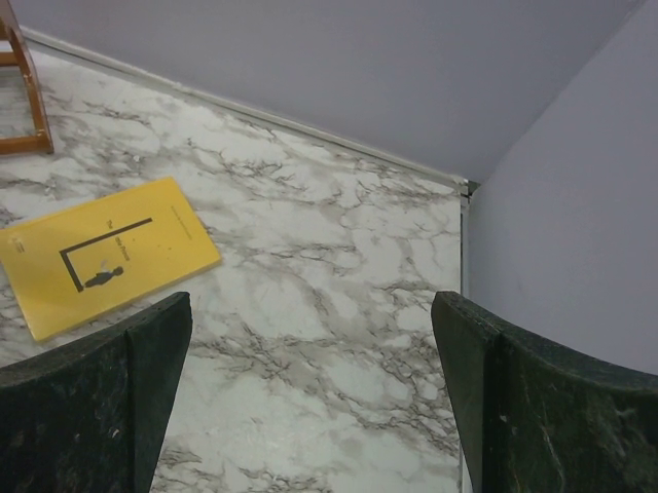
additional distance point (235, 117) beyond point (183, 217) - 13.5 cm
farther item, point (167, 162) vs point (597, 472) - point (167, 162)
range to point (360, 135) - 71.4 cm
